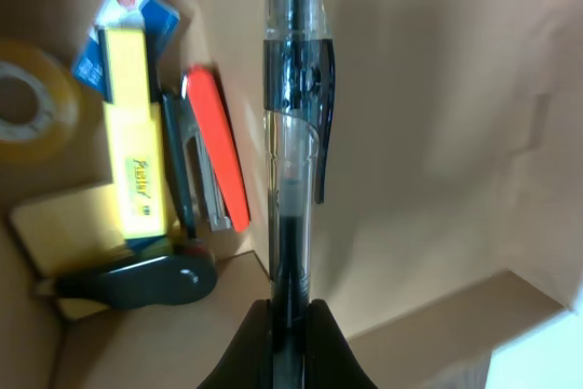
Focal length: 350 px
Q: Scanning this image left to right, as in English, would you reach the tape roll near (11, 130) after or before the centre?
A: before
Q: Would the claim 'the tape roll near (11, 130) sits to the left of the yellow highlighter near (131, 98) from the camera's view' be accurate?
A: yes
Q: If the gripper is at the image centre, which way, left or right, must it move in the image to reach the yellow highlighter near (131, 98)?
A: left
